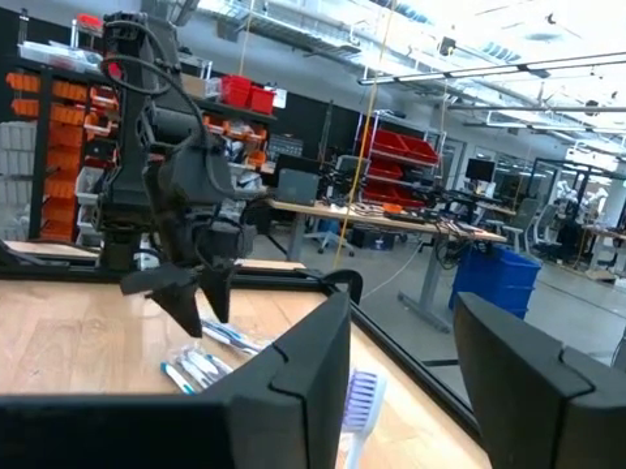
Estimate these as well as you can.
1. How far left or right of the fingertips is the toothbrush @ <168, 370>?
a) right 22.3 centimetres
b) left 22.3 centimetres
b
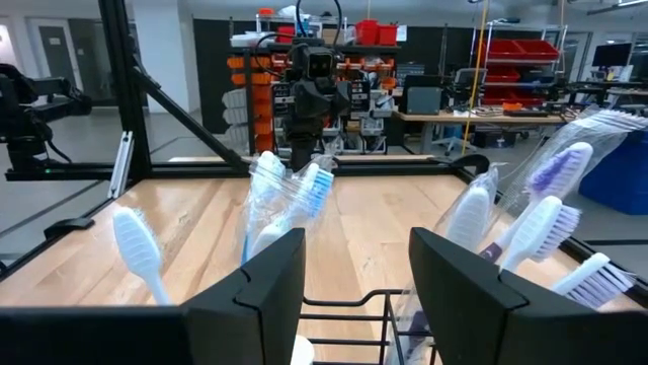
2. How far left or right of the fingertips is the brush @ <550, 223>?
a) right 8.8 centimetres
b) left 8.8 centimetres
a
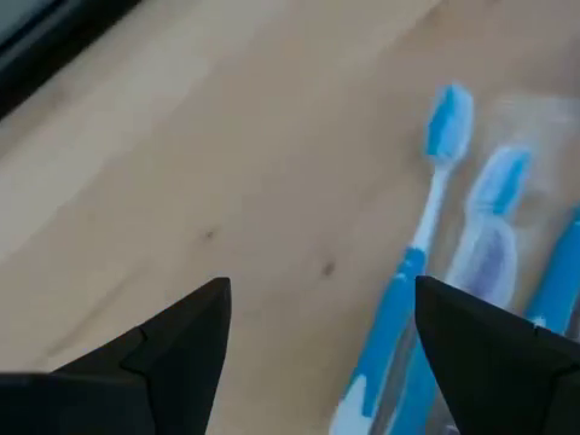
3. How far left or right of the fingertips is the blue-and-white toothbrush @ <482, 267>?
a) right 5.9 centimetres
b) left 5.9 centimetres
a
